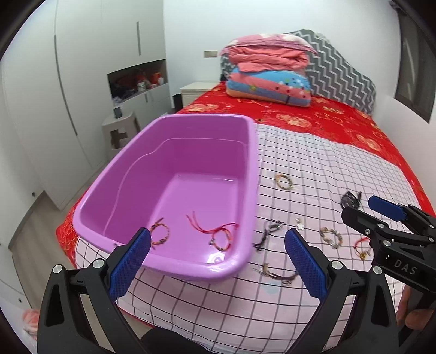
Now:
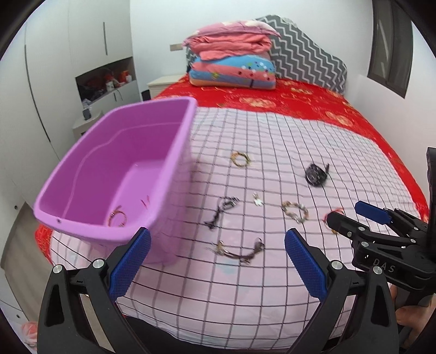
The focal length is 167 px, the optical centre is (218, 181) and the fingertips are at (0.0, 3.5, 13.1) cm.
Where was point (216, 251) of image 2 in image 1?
[261, 272]
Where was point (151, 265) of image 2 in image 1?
[196, 283]
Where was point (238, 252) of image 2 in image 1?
[282, 274]
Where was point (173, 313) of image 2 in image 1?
[215, 329]
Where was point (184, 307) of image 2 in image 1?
[227, 323]
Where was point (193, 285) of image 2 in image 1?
[238, 303]
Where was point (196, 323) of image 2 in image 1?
[236, 338]
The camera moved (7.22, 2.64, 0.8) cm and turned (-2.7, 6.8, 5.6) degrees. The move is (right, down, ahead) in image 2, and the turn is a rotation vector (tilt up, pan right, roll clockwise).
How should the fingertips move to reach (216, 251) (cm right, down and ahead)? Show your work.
Match in image 1: (261, 272)
Lens distortion: too large to triangulate
Depth by eye ~ 30.2 cm
Right of the camera ~ -0.4 cm
Down from the camera ~ 13.3 cm
Offset = (right, down, depth) - fingertips = (-0.4, 13.3, 30.2) - (0.0, 3.5, 13.1) = (-0.4, 9.8, 17.1) cm
Between the fingers? no
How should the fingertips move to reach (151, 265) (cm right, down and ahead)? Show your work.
Match in image 1: (196, 283)
Lens distortion: too large to triangulate
Depth by eye ~ 27.4 cm
Right of the camera ~ -12.9 cm
Down from the camera ~ 16.0 cm
Offset = (right, down, depth) - fingertips = (-12.9, 16.0, 27.4) - (0.0, 3.5, 13.1) = (-12.9, 12.5, 14.3) cm
Between the fingers? no
